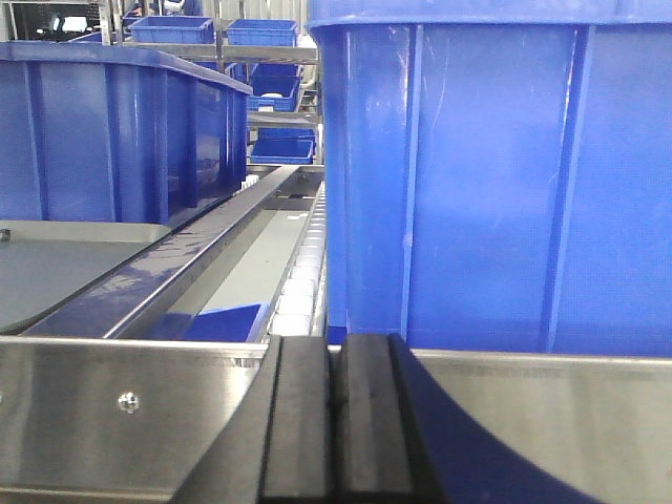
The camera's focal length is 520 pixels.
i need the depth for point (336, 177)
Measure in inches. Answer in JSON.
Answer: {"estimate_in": 9.7}
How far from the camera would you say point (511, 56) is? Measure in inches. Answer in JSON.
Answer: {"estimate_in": 8.2}
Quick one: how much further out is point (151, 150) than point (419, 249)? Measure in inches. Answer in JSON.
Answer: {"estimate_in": 9.3}
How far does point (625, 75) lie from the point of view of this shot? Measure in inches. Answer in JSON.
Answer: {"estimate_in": 8.1}
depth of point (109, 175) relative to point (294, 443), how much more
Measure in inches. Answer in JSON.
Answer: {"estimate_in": 14.7}
